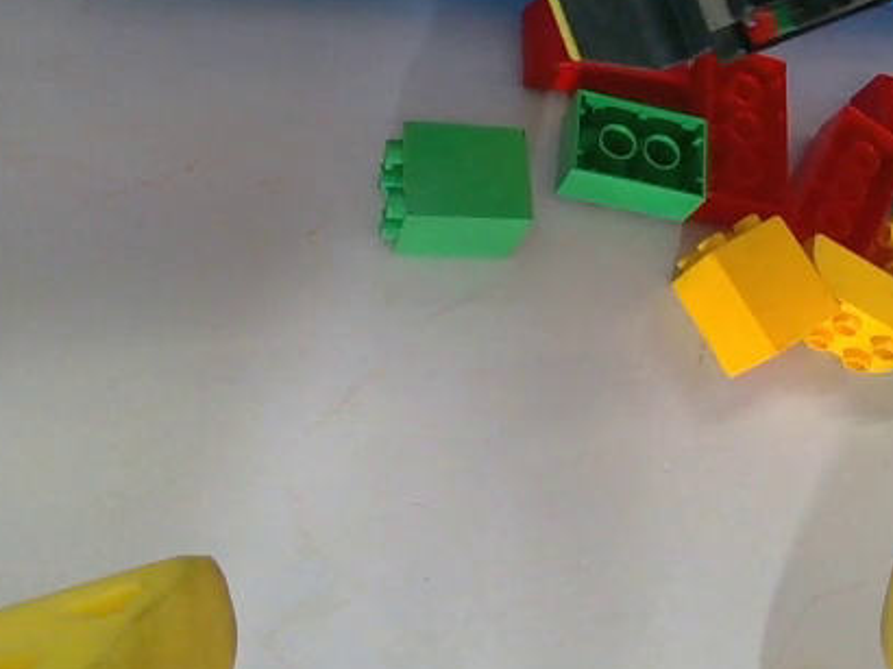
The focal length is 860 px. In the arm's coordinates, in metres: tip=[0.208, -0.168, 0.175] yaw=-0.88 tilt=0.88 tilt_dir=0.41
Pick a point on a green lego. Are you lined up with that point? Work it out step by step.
Green lego: pixel (458, 188)
Going straight down, the gripper lands at: (376, 618)
Offset right in the picture ≈ 0.014 m
Offset up in the picture ≈ 0.118 m
Picture right, in the arm's axes = (cos(yaw), sin(yaw)) = (cos(-0.88), sin(-0.88)) = (0.637, -0.771)
Picture up, in the arm's axes = (-sin(yaw), cos(yaw)) = (0.771, 0.637)
Move = offset right × picture right + offset up × picture up = 0.014 × (0.637, -0.771) + 0.118 × (0.771, 0.637) = (0.100, 0.064) m
Target = tip + move = (0.208, -0.168) + (0.100, 0.064) = (0.308, -0.104) m
Length of the move = √(0.100² + 0.064²) = 0.119 m
Lined up (within 0.02 m)? 0.119 ≥ 0.02, so no
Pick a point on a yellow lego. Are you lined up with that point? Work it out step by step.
Yellow lego: pixel (752, 293)
Going straight down, the gripper lands at: (376, 618)
Offset right in the picture ≈ 0.107 m
Offset up in the picture ≈ 0.095 m
Picture right, in the arm's axes = (cos(yaw), sin(yaw)) = (cos(-0.88), sin(-0.88)) = (0.637, -0.771)
Picture up, in the arm's axes = (-sin(yaw), cos(yaw)) = (0.771, 0.637)
Move = offset right × picture right + offset up × picture up = 0.107 × (0.637, -0.771) + 0.095 × (0.771, 0.637) = (0.141, -0.022) m
Target = tip + move = (0.208, -0.168) + (0.141, -0.022) = (0.349, -0.190) m
Length of the move = √(0.141² + (-0.022)²) = 0.143 m
Lined up (within 0.02 m)? 0.143 ≥ 0.02, so no
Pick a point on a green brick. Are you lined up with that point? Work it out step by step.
Green brick: pixel (632, 155)
Going straight down, the gripper lands at: (376, 618)
Offset right in the picture ≈ 0.076 m
Offset up in the picture ≈ 0.146 m
Picture right, in the arm's axes = (cos(yaw), sin(yaw)) = (cos(-0.88), sin(-0.88)) = (0.637, -0.771)
Picture up, in the arm's axes = (-sin(yaw), cos(yaw)) = (0.771, 0.637)
Move = offset right × picture right + offset up × picture up = 0.076 × (0.637, -0.771) + 0.146 × (0.771, 0.637) = (0.161, 0.034) m
Target = tip + move = (0.208, -0.168) + (0.161, 0.034) = (0.369, -0.134) m
Length of the move = √(0.161² + 0.034²) = 0.165 m
Lined up (within 0.02 m)? 0.165 ≥ 0.02, so no
